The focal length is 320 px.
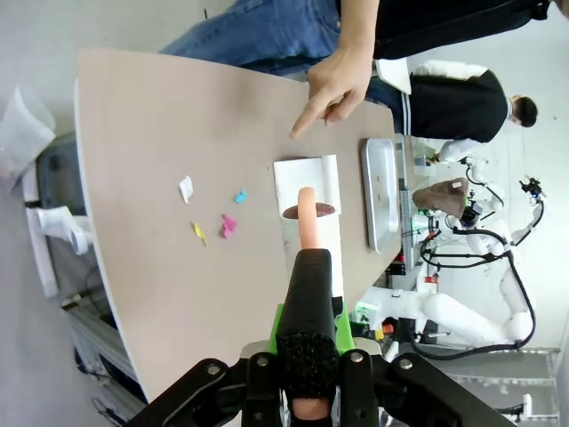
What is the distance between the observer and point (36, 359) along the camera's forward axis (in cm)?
79.6

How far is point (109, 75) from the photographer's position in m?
0.305

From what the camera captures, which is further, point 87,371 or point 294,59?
point 87,371

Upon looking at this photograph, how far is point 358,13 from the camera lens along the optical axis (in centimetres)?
35.2

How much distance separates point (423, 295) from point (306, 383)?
3.987 ft

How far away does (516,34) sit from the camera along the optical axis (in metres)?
2.497

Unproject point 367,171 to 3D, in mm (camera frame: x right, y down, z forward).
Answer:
(238, -136, 907)

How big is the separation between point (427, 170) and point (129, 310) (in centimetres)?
235.9

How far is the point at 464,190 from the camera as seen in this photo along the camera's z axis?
3.318ft

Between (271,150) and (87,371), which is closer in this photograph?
(271,150)

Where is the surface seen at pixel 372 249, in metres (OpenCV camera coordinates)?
(0.283, 0.100, 1.012)

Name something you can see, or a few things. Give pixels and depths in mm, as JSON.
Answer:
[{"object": "black foam-wrapped handle", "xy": [307, 298], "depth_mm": 117}]

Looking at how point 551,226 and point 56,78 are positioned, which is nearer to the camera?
point 56,78

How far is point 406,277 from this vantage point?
8.253ft

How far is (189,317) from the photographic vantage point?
0.413 m

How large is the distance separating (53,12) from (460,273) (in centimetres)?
419.3

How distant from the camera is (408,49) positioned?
645 millimetres

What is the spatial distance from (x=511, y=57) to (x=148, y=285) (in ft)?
13.064
